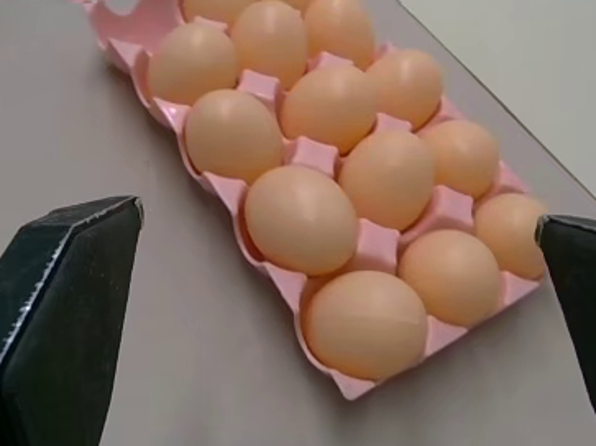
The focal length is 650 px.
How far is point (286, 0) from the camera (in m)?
0.351
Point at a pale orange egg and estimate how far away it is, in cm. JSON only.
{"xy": [363, 325], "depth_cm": 21.9}
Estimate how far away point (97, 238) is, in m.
0.082
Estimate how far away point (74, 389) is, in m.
0.071
